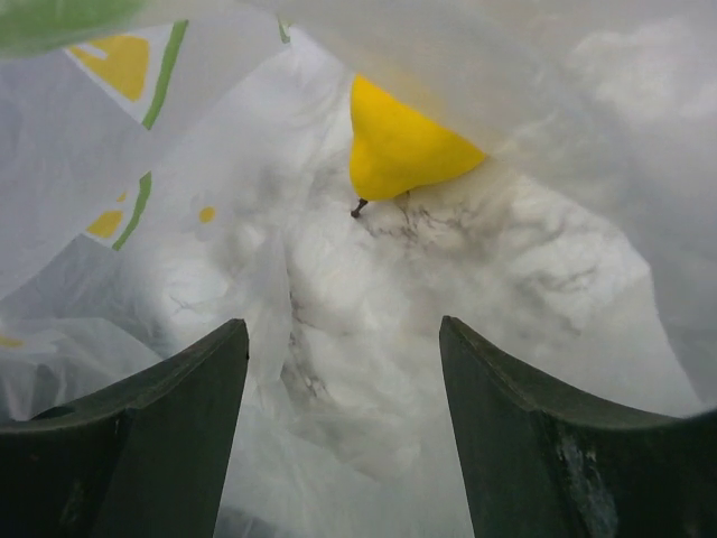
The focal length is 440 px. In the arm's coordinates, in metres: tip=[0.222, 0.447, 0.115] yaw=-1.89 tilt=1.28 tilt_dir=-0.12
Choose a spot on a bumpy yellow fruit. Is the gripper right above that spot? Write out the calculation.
Bumpy yellow fruit: at (404, 151)
Spot straight below the gripper: (452, 361)
Error right in the image ~ 0.002 m
Error up in the image ~ 0.098 m
Image right, in the arm's axes = (cos(yaw), sin(yaw)) = (cos(-1.89), sin(-1.89)) = (-0.314, -0.949)
Image up, in the arm's axes = (-sin(yaw), cos(yaw)) = (0.949, -0.314)
Move = error right * image right + error up * image up = 0.002 * (-0.314, -0.949) + 0.098 * (0.949, -0.314) = (0.092, -0.033) m
Goal = tip + move = (0.222, 0.447) + (0.092, -0.033) = (0.314, 0.414) m
Distance to move = sqrt(0.092**2 + (-0.033)**2) = 0.098 m
Lined up (within 0.02 m)? 0.098 >= 0.02, so no
